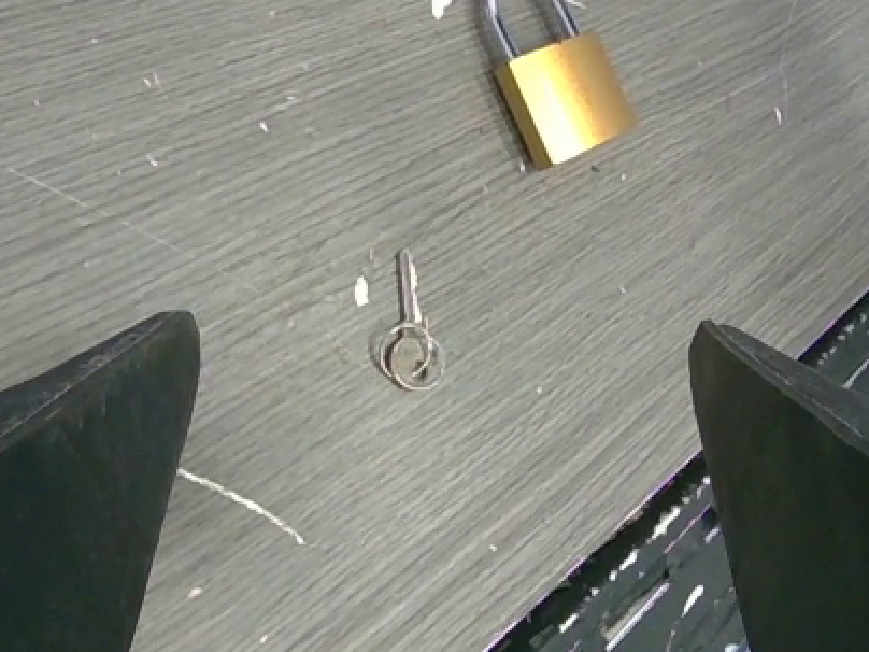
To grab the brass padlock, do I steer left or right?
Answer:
right
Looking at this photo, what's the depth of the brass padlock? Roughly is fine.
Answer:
0.29 metres
